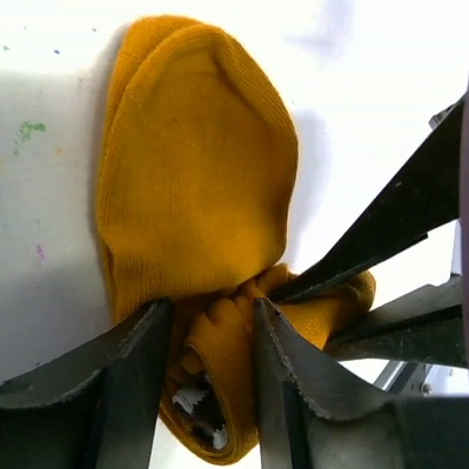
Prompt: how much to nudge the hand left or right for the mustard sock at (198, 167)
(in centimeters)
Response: 0.3 centimetres left.

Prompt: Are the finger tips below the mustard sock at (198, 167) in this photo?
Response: Yes.

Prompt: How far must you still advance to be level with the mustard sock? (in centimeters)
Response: 3.5 centimetres.

